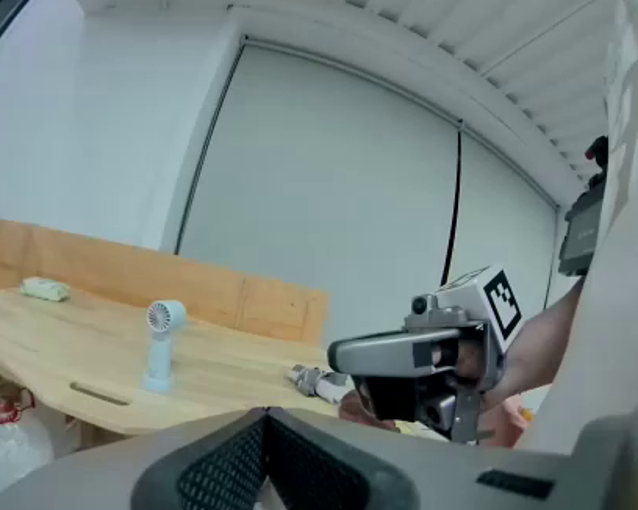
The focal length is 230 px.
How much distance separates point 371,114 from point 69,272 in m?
2.04

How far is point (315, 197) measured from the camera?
1424mm

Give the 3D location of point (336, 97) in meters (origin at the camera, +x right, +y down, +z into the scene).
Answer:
(0.159, -1.071, 1.540)

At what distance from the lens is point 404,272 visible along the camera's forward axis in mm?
1554

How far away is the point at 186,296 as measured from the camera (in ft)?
3.04

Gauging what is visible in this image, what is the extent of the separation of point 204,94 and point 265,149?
460mm

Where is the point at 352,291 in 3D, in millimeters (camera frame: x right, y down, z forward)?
(206, 218, 1440)

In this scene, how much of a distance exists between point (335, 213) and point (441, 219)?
2.649 ft

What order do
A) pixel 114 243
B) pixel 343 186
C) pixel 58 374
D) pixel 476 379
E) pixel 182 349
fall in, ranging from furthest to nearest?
pixel 343 186, pixel 114 243, pixel 182 349, pixel 58 374, pixel 476 379

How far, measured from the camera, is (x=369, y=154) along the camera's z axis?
5.118 ft

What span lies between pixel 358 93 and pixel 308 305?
4.952 ft

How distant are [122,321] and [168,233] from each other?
0.55 m

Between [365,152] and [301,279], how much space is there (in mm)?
924

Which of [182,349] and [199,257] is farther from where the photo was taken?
[199,257]

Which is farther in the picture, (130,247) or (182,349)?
(130,247)

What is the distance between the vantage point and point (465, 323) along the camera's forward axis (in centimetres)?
18.8

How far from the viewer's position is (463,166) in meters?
1.80

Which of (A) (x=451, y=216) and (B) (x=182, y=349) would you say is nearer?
(B) (x=182, y=349)

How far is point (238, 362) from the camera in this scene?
0.60m

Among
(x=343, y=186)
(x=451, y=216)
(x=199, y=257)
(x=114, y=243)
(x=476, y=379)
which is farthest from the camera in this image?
(x=451, y=216)

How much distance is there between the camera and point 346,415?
18.06 inches

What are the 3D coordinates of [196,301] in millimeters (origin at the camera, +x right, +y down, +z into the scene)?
(-541, 197, 939)

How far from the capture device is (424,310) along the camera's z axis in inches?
9.20
